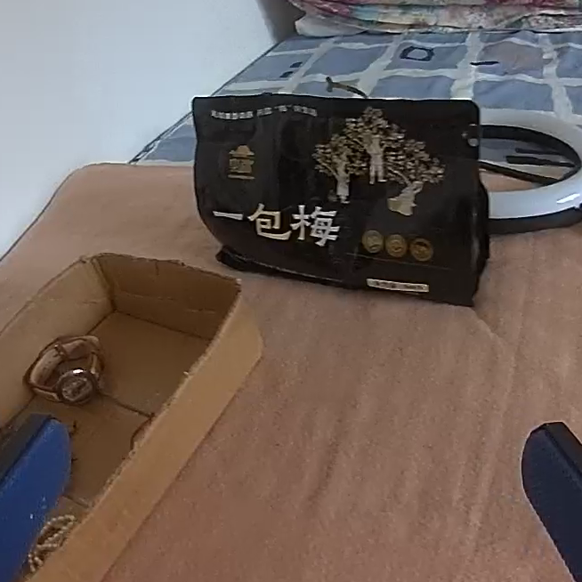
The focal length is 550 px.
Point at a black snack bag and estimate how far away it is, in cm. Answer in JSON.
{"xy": [348, 192], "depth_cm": 40.3}
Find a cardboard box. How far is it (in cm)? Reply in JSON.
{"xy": [175, 329], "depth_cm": 42.8}
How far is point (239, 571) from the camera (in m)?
0.263
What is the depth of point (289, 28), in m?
1.239
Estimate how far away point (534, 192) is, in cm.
43.1
